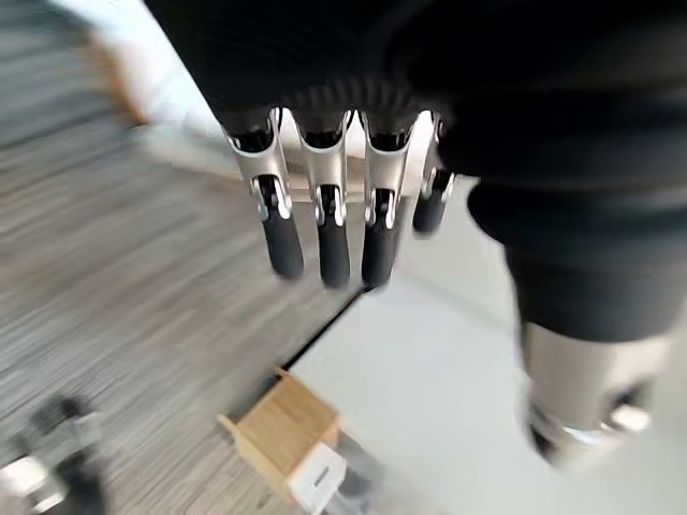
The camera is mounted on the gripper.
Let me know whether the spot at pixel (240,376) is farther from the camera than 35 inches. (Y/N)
Y

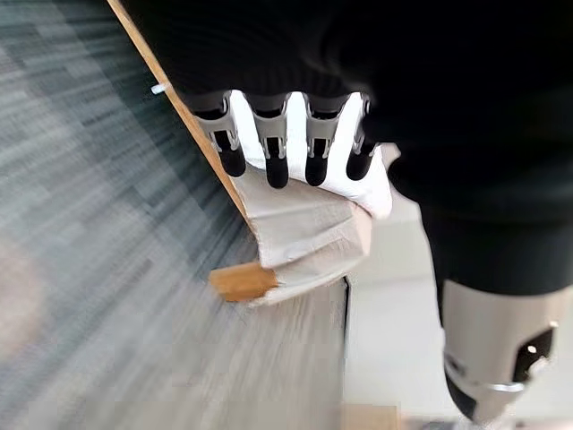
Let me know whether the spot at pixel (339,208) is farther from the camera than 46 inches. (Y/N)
N

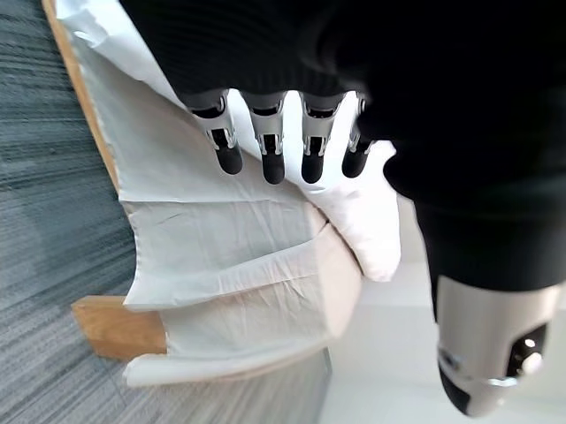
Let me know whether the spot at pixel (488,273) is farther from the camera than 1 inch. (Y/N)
Y

